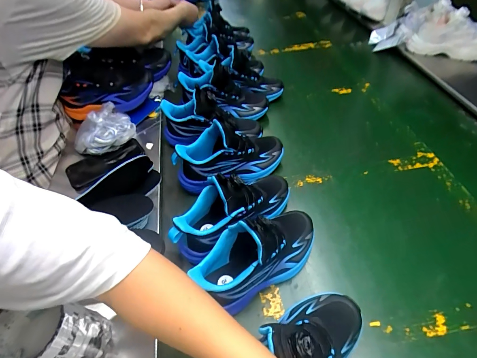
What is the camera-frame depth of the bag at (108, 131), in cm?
62.0
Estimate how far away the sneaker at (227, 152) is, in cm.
55.3
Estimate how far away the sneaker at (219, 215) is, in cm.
46.3
